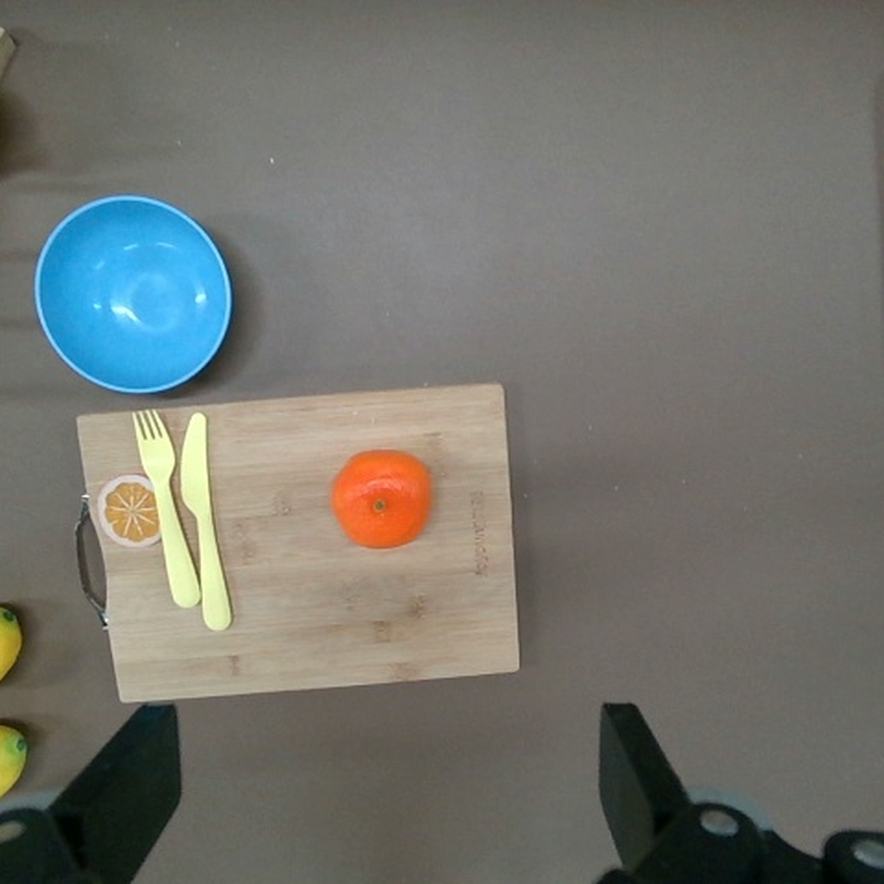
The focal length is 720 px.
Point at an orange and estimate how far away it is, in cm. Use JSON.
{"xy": [383, 487], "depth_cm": 50.0}
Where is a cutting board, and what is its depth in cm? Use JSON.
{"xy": [334, 612], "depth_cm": 57.5}
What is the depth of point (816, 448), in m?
0.581
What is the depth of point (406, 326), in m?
0.556
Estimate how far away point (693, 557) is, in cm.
59.0
